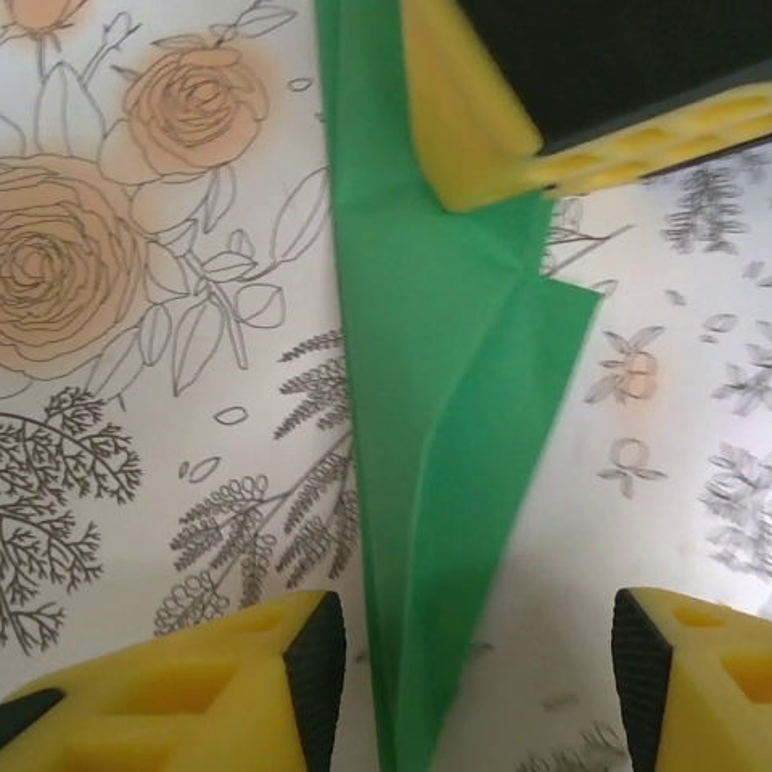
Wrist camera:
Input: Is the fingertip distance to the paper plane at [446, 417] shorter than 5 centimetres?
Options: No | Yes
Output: Yes
